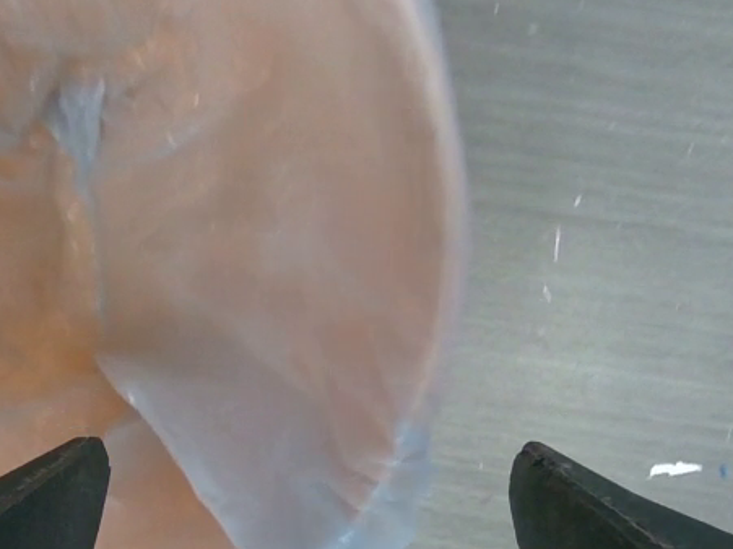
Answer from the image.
### Find the left/right offset of the bag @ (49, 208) relative to the tips of the gripper. Give it in centimetres.
13.2 centimeters left

### Along the approach axis only, how far from the fingertips to the bag (centimetres)?
21.1 centimeters

